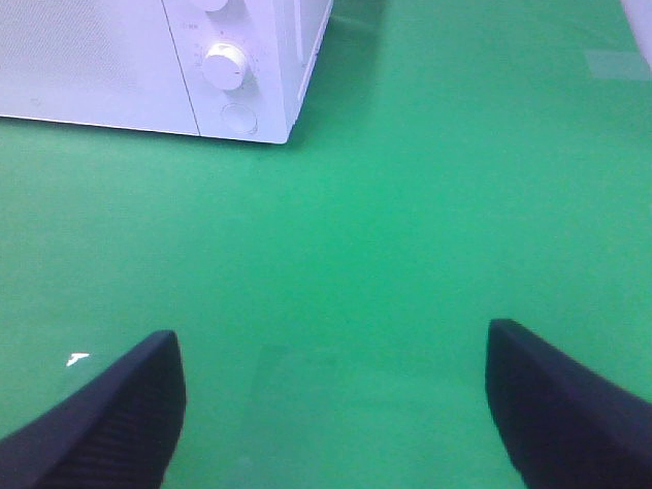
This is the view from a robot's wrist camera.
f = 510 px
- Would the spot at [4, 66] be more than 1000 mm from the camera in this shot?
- No.
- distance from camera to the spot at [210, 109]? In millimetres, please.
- Its depth is about 495 mm.
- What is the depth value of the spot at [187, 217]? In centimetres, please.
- It's roughly 47.6 cm from the lens.
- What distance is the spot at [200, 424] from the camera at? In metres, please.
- That's 0.370 m.
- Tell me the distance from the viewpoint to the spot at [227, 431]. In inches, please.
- Somewhere near 14.5 in.
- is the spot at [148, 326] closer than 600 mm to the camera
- Yes.
